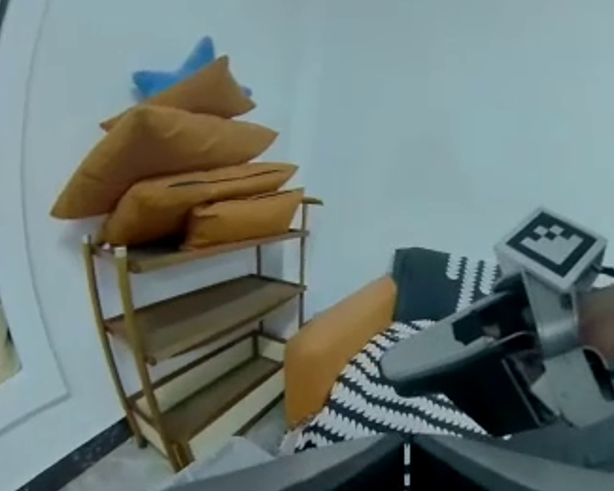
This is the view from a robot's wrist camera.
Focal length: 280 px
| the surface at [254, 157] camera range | 90.5 cm. |
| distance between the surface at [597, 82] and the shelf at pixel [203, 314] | 156.5 cm. |
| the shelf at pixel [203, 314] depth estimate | 90.7 cm. |
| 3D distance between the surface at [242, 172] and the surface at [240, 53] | 54.4 cm. |
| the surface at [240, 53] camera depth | 101.2 cm. |
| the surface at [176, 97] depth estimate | 70.0 cm. |
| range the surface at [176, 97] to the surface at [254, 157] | 28.3 cm. |
